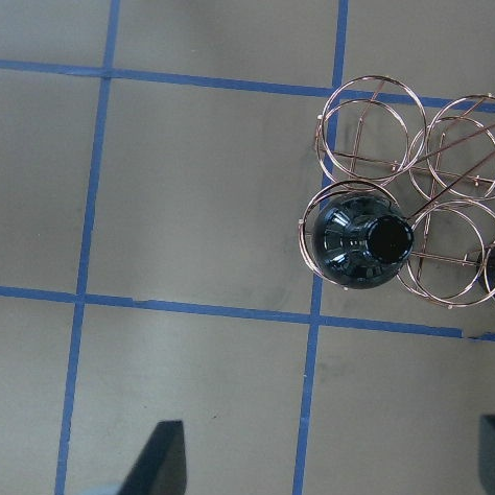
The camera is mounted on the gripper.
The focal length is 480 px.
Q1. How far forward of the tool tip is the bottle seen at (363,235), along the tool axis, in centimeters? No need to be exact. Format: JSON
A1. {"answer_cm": 10}

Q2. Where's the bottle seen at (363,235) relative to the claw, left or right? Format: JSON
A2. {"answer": "right"}

